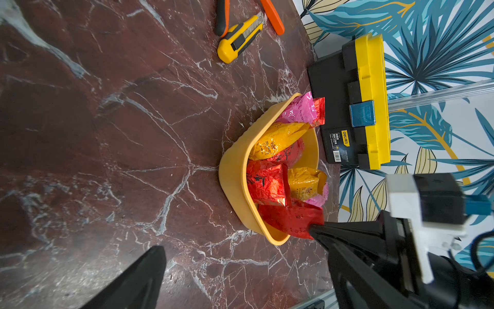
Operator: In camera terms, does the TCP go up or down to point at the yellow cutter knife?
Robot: Up
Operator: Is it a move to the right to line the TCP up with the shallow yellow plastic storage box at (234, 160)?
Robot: No
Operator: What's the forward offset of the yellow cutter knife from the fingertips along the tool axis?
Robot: Around 277 mm
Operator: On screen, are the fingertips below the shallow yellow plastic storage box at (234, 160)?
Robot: Yes
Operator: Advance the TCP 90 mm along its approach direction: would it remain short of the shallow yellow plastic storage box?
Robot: Yes
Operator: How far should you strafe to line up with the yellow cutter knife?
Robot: Left by 6 mm
